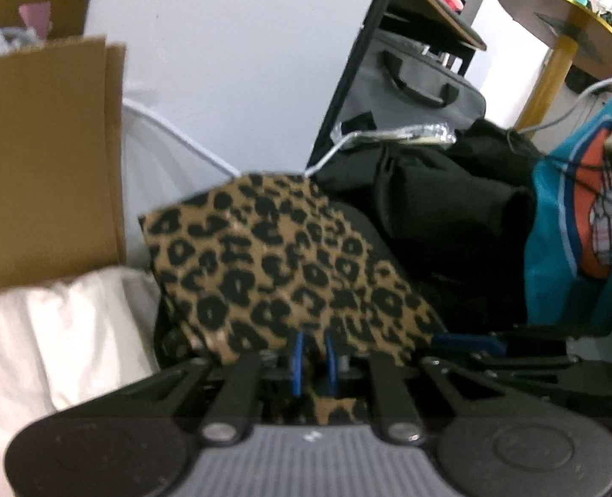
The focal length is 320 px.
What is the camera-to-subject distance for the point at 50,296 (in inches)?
6.96

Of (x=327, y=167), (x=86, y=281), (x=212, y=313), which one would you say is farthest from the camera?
(x=327, y=167)

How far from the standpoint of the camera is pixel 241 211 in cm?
23.5

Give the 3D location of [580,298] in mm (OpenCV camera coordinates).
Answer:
(233, 40, 190)

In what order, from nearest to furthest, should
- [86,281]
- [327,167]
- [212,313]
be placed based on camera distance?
[212,313], [86,281], [327,167]

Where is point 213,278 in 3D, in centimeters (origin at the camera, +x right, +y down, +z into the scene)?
(-5.6, 1.8, 18.4)

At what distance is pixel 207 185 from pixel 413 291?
197mm

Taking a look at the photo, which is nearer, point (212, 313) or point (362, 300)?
point (212, 313)

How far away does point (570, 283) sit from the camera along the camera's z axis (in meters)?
0.19

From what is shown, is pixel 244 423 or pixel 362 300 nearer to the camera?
pixel 244 423

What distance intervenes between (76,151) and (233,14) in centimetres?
14.4

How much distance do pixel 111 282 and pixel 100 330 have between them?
48 millimetres

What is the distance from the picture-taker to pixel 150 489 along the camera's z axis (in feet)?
0.13

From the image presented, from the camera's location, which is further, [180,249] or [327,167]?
[327,167]

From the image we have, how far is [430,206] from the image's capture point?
0.33 metres

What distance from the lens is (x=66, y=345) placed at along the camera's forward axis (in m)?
0.16

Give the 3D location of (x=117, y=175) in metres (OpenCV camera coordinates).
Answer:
(-0.132, -0.052, 0.190)

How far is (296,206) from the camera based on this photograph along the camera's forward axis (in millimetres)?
263

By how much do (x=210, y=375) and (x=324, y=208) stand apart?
21.4cm

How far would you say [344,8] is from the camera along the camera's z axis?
211 mm

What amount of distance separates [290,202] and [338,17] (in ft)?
0.56

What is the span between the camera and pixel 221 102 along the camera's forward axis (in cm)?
22.1
